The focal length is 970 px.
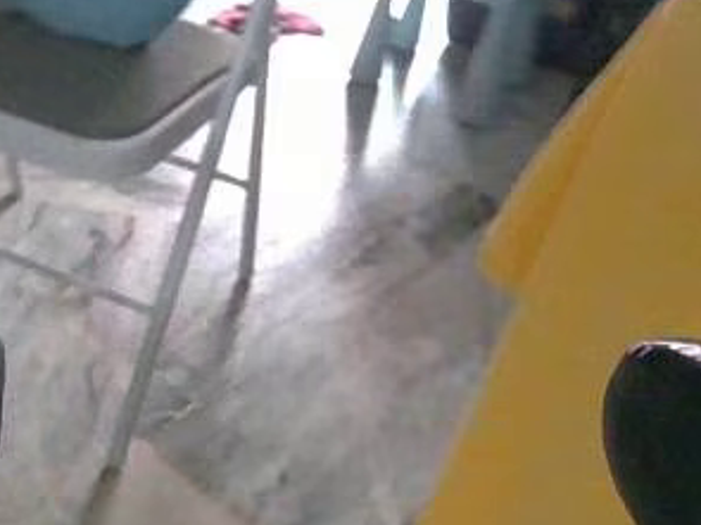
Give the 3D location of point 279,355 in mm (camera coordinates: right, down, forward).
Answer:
(-95, 124, 1293)

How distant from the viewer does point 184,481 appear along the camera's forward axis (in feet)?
3.566

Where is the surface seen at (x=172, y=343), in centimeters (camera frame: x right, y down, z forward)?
(-23.5, 10.7, 126.6)

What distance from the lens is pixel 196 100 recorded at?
3.266 feet

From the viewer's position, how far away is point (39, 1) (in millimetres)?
1029

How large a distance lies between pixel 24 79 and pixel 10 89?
0.028m

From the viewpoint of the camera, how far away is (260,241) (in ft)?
4.903

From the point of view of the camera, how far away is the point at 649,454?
0.326ft

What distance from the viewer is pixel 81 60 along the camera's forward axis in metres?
0.996

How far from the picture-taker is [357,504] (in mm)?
1115

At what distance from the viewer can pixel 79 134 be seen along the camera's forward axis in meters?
0.881

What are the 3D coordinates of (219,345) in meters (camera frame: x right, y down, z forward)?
(-0.173, 0.111, 1.281)

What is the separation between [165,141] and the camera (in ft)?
3.096

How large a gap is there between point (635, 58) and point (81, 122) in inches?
27.00
